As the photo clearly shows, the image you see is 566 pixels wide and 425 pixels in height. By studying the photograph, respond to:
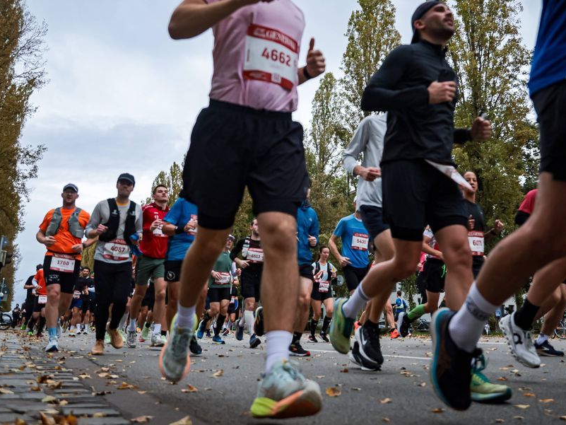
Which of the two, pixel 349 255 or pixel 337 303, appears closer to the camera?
pixel 337 303

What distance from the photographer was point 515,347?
4.52 metres

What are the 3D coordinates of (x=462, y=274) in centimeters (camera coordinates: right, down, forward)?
(106, 37, 359)

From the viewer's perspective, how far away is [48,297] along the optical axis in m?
8.26

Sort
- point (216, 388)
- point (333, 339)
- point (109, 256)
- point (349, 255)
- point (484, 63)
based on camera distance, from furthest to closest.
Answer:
point (484, 63) > point (349, 255) > point (109, 256) > point (333, 339) > point (216, 388)

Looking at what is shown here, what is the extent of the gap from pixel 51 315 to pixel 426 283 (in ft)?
17.3

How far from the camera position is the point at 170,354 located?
10.8ft

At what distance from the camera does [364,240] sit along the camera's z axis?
9924 millimetres

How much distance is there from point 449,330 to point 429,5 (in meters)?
2.48

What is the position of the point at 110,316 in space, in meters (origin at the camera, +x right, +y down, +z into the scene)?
(-2.40, 1.45, 8.82)

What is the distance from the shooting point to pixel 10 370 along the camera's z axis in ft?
16.3

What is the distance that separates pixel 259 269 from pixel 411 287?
23.8 m

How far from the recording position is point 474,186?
6.90 metres

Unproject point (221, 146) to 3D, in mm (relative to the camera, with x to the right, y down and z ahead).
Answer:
(-296, -321, 3019)

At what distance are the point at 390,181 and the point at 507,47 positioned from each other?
78.7ft

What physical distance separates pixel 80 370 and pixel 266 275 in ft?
10.2

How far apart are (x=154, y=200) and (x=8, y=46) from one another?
21.6m

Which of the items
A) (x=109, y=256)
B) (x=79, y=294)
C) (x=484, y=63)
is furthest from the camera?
(x=484, y=63)

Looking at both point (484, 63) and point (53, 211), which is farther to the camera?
point (484, 63)

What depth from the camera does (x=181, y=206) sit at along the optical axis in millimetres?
8107

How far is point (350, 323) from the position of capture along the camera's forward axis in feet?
15.1

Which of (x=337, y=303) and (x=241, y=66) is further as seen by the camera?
(x=337, y=303)

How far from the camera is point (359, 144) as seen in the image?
6010 mm
